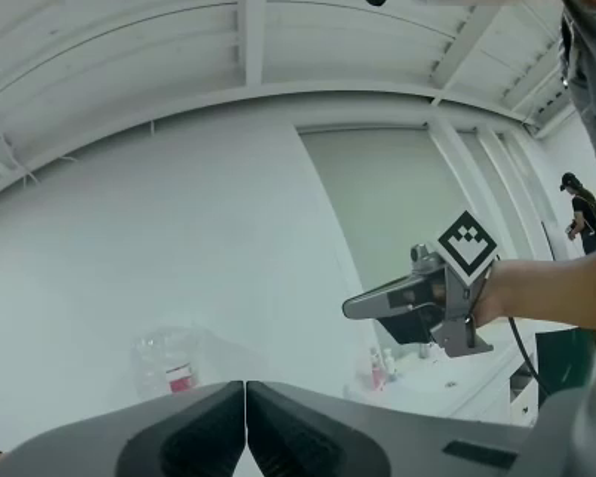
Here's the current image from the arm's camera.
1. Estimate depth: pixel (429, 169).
Approximately 189.2 centimeters
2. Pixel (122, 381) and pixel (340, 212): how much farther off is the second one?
Approximately 77.6 centimeters
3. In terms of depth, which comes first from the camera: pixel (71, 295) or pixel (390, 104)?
Pixel (71, 295)
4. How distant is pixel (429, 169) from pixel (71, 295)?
Approximately 276.4 centimeters
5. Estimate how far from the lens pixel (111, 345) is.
Approximately 79.3 centimeters
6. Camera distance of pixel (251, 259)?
Approximately 110.8 centimeters
